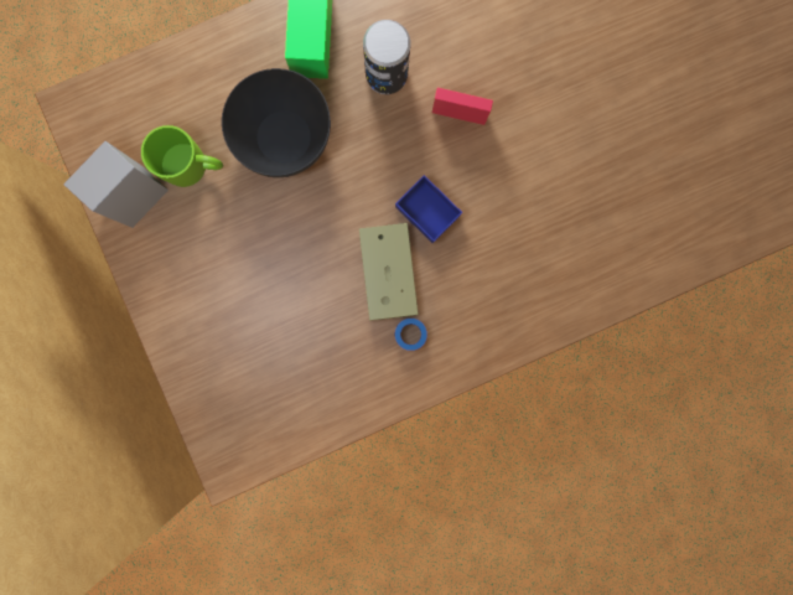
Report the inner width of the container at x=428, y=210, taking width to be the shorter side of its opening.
6 cm
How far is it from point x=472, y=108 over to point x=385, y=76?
13 cm
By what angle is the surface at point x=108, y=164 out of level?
0°
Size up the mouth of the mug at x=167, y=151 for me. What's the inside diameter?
7 cm
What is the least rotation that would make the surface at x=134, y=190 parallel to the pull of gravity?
0°
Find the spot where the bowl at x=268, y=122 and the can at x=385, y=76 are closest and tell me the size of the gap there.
8 cm
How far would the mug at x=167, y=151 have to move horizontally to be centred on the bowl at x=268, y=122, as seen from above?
16 cm
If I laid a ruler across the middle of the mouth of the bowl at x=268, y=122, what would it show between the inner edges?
15 cm
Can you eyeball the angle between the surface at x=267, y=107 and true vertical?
43°
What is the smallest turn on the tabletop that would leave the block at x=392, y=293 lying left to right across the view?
83°
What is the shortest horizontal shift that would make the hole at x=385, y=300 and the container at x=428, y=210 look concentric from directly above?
15 cm
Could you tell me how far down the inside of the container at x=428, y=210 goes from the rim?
3 cm
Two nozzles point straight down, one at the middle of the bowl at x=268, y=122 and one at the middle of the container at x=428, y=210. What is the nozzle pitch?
25 cm
